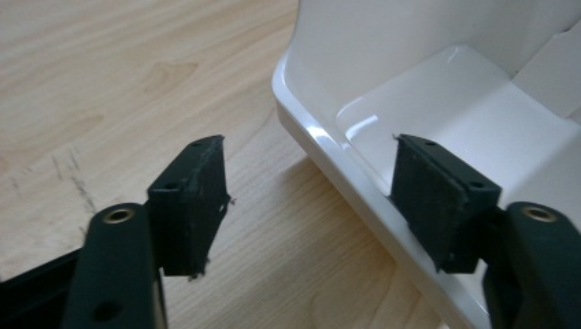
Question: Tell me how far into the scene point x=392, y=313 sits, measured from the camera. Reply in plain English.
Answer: In this image, the depth of point x=392, y=313 is roughly 13.0 cm.

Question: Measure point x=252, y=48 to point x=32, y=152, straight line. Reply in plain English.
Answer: The estimated distance from point x=32, y=152 to point x=252, y=48 is 14.6 cm.

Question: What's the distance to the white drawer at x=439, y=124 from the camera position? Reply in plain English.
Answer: In camera coordinates, the white drawer at x=439, y=124 has a depth of 17.7 cm.

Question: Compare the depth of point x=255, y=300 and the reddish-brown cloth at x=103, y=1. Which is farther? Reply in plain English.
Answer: There isn't a reddish-brown cloth in this view.

